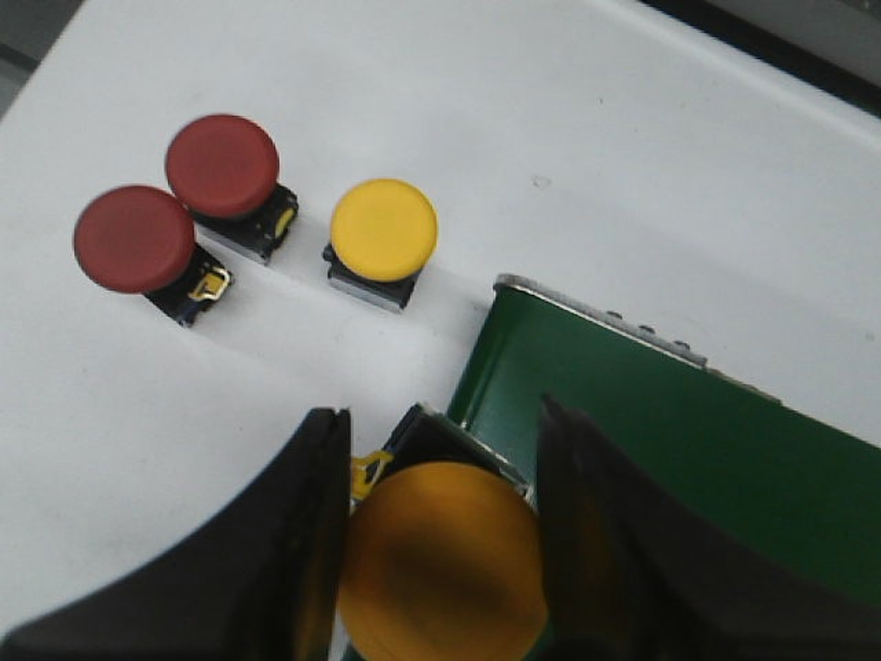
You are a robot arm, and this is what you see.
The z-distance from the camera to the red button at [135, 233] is 0.23 meters.
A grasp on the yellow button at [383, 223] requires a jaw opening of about 0.04 meters.
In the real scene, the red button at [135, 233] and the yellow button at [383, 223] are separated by 0.08 meters, point to point.
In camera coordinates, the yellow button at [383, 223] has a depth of 0.24 meters.
